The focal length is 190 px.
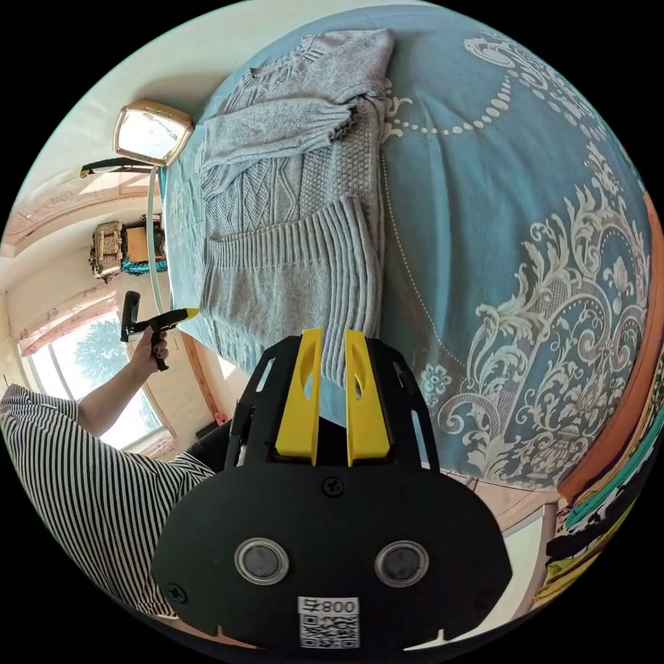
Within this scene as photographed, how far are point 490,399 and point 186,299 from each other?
1.146m

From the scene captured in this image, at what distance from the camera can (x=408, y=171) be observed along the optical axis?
18.2cm

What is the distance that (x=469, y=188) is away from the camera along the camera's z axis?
0.495ft

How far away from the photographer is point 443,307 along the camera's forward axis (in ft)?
0.719

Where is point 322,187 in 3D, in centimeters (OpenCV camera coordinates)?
(-1.8, -23.2, 24.6)

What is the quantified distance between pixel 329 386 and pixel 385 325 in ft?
0.580

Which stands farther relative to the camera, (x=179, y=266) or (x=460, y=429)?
(x=179, y=266)

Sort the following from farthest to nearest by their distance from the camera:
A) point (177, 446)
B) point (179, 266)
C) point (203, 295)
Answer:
point (177, 446) → point (179, 266) → point (203, 295)

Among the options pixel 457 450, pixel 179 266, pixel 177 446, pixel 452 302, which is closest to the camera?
pixel 452 302

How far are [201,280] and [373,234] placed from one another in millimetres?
685

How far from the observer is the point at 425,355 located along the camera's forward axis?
25.3 cm

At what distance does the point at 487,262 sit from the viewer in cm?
17.2

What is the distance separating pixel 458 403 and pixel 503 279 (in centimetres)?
18.1

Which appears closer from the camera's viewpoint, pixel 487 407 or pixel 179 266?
pixel 487 407

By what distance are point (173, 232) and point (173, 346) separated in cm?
347.1

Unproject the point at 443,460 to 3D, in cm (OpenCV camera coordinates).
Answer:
(19.6, 22.2, 27.4)

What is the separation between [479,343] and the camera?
20.6cm

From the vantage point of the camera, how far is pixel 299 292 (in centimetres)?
32.3

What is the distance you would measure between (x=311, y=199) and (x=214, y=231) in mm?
378

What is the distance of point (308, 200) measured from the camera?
26.5 cm

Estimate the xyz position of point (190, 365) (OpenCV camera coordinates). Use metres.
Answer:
(-3.115, 0.600, 3.491)

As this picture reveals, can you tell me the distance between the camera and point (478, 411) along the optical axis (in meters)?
0.224

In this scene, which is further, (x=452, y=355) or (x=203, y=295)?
(x=203, y=295)
